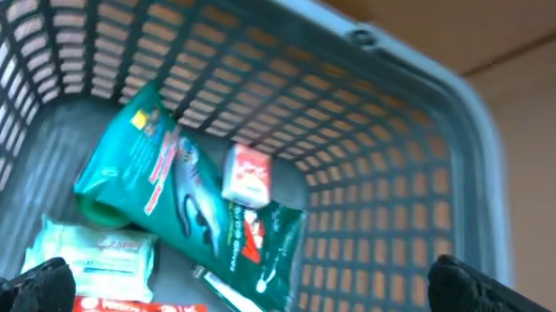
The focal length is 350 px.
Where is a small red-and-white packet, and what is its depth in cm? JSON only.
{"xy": [96, 310], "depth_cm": 32.3}
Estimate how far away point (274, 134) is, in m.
0.418
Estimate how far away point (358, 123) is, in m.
0.367
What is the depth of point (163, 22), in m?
0.283
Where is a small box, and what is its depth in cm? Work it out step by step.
Location: (246, 190)
Endpoints: (246, 147), (246, 205)
Size in the image = 205 - 147 = 58 px
Real size ≈ 7.2 cm
Depth = focal length * real size / size in the image = 350 * 7.2 / 58 = 43.4 cm
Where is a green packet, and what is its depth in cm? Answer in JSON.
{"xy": [149, 184], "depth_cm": 31.2}
